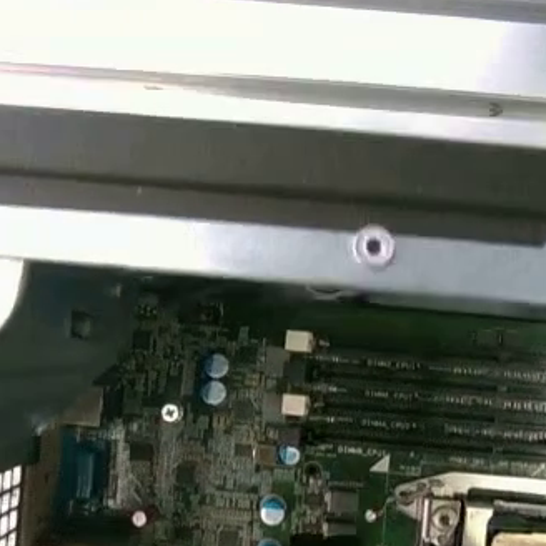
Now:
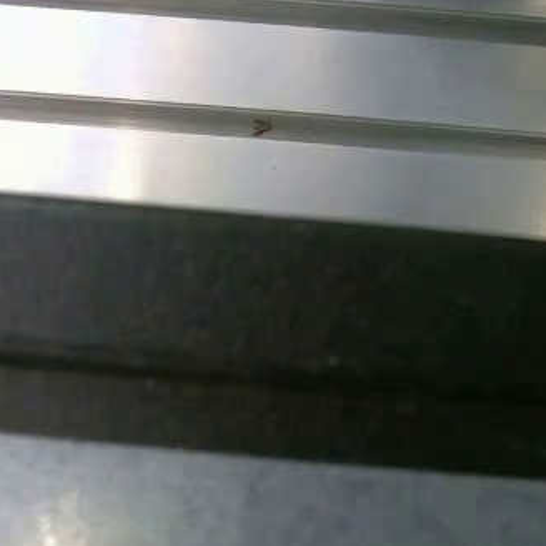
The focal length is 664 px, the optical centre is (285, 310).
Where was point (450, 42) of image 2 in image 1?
out of view
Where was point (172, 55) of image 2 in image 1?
[429, 47]
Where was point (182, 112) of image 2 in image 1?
[438, 96]
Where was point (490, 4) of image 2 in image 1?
out of view
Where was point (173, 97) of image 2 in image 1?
[431, 83]
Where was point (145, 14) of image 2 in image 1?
[404, 11]
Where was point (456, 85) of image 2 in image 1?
out of view
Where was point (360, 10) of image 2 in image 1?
out of view
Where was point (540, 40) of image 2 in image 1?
out of view
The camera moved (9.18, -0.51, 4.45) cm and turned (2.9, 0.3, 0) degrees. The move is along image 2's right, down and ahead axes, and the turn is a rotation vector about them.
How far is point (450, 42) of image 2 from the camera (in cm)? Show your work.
In image 1: out of view, so can't triangulate
Depth ≈ 21.7 cm
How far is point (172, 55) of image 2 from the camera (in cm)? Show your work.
In image 1: (429, 47)
Lens distortion: small
With the camera's turn undone = (429, 47) rotated by (-2.9, -0.3, 0) degrees = (423, 85)
Shift in x = 423 − 172 = 251 px
Pixels from centre = 423 − 285 = 138 px
Depth = (focal length × move right − pixels from centre × move ahead) ÷ shift = (664 × 9.18 − 138 × 4.45) ÷ 251 = (6095.52 − 614.1) ÷ 251 = 5481.42 ÷ 251 = 21.8 cm
